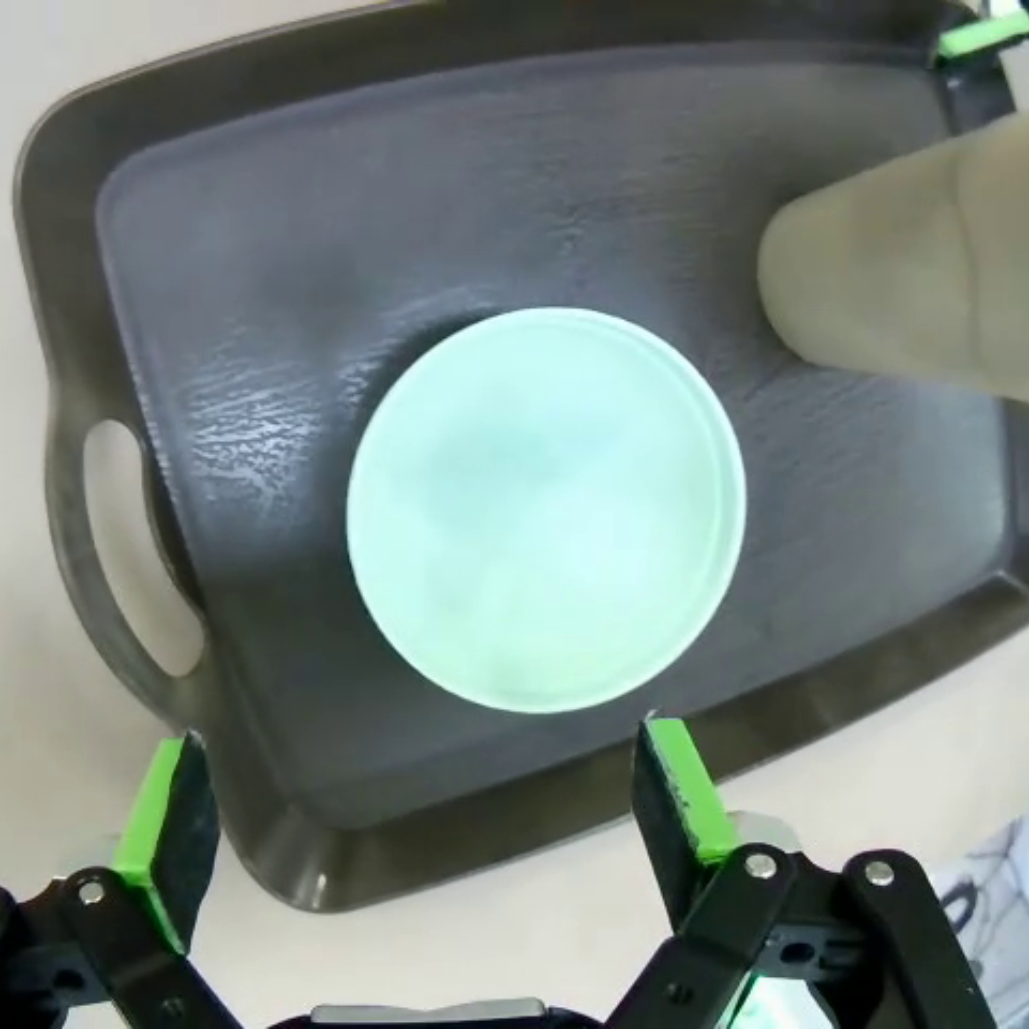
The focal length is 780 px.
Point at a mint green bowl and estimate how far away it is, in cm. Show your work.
Position in the image: (547, 504)
Edge pixels: (545, 309), (545, 714)
Apparent span = 714 − 309 = 405 px
Actual span ≈ 11.3 cm
Distance = focal length × actual span ÷ apparent span = 780 × 11.3 ÷ 405 = 21.8 cm
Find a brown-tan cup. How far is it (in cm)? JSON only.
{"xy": [963, 271], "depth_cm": 15.5}
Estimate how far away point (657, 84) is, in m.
0.24
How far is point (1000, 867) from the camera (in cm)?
172.2
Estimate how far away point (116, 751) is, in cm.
25.8
